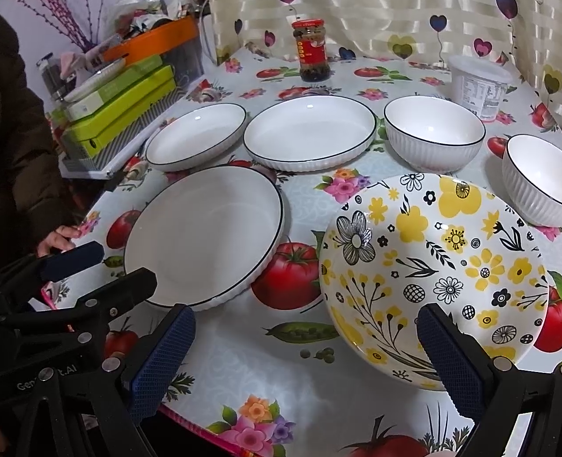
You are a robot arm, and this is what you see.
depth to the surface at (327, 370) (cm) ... 17.6
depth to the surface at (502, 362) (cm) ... 5.5
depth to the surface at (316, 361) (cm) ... 18.2
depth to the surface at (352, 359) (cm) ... 17.7
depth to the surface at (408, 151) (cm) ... 24.5
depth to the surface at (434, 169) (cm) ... 24.8
